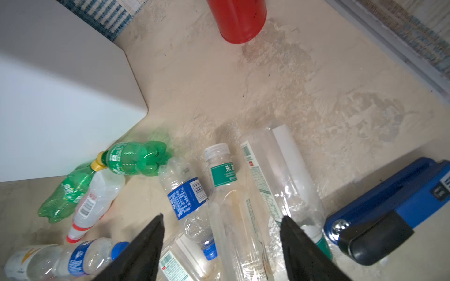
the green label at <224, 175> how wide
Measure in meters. Probably around 0.034 m.
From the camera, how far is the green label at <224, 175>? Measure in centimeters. 23.2 cm.
